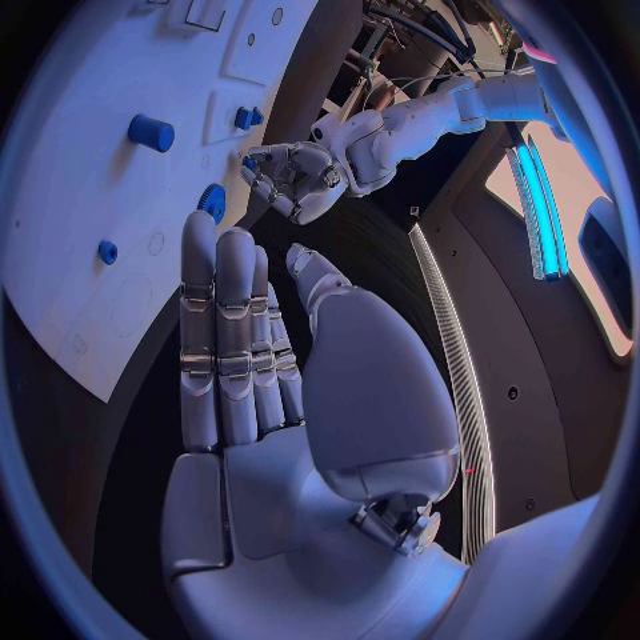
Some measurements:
What's the z-distance of point x=399, y=298 from the camera (millimeters)? Return JSON.
Answer: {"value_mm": 1627}
Which one is more in the foreground, point x=203, y=138 or point x=240, y=186? Return JSON.
Answer: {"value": "point x=203, y=138"}
How far is point x=374, y=226 from where the picture was taken (millimeters)? Return JSON.
Answer: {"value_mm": 2042}
How far does the camera sit from point x=424, y=307 (millimeters)? Return JSON.
Answer: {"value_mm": 1878}
Camera distance of point x=190, y=166 (millimeters)? Return JSON.
Answer: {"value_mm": 143}
is point x=160, y=306 closer than 300 mm to the camera
Return JSON.
Answer: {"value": true}
In three-dimensional space, how far apart are point x=240, y=186 and point x=203, y=138 (millimeters)? Return JSON.
Answer: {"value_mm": 156}
